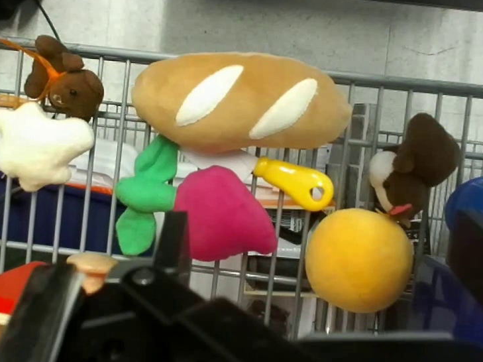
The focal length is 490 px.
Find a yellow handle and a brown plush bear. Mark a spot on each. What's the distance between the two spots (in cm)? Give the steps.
Yellow handle: at (297, 183), depth: about 33.1 cm
Brown plush bear: at (75, 87), depth: about 32.3 cm
Gap across the image: about 16.2 cm
Depth gap = 33.1 - 32.3 = 0.8 cm
Total distance = sqrt(gap across the image^2 + depth gap^2) = sqrt(16.2^2 + 0.8^2) = 16.2 cm
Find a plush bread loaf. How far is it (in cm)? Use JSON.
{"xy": [242, 101], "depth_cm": 29.0}
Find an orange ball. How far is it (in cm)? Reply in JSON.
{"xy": [360, 260], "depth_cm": 29.1}
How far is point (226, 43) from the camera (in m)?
1.064
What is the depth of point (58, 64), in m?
0.325
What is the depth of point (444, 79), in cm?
104.9
